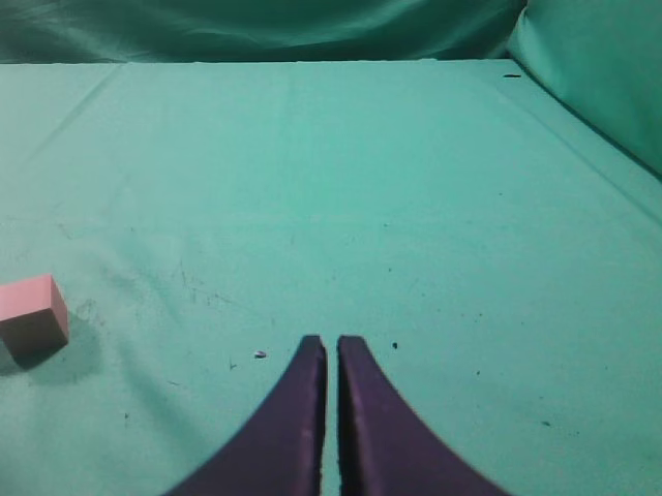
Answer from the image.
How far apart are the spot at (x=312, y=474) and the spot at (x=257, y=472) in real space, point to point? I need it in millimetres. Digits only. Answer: 7
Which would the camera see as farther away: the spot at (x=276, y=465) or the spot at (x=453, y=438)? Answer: spot at (x=453, y=438)
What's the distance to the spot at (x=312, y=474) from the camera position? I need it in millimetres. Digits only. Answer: 66
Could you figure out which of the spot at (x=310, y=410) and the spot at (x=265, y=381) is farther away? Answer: spot at (x=265, y=381)
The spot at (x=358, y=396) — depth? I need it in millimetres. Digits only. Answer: 87
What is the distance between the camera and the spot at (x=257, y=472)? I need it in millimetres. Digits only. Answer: 65
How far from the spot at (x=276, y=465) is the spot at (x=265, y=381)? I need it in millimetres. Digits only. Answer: 201
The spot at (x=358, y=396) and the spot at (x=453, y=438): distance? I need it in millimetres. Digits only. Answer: 177
